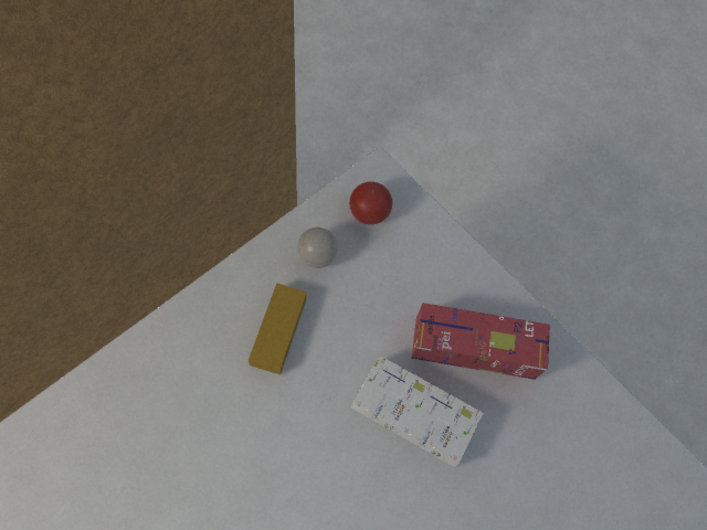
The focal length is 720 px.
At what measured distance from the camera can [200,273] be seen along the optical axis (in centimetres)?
178.6

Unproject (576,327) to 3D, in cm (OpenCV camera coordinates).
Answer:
(57.3, 16.1, 184.5)

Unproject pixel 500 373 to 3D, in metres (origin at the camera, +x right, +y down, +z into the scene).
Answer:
(0.230, 0.170, 1.120)

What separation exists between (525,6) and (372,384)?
1.652 m

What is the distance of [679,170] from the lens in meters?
2.059

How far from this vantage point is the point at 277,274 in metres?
1.164

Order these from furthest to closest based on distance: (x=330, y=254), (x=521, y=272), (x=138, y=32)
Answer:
1. (x=521, y=272)
2. (x=330, y=254)
3. (x=138, y=32)

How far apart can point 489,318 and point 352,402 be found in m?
0.243

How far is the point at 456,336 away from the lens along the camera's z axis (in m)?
1.071

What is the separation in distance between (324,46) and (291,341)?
1.302 metres

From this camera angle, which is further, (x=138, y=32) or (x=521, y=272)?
(x=521, y=272)

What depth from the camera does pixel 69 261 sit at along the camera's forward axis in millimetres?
1335

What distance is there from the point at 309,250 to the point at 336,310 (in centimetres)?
10.8

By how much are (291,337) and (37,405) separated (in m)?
0.386

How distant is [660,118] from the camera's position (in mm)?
2128

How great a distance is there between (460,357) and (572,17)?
5.234 feet

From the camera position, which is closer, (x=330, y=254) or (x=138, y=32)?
(x=138, y=32)

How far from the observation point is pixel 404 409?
3.439 feet

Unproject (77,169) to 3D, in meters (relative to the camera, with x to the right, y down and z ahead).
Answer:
(-0.444, -0.154, 1.155)

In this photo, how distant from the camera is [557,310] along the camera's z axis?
1860mm

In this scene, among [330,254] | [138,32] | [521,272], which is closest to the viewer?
[138,32]

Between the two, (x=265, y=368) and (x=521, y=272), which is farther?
(x=521, y=272)

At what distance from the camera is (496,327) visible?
1.081 metres
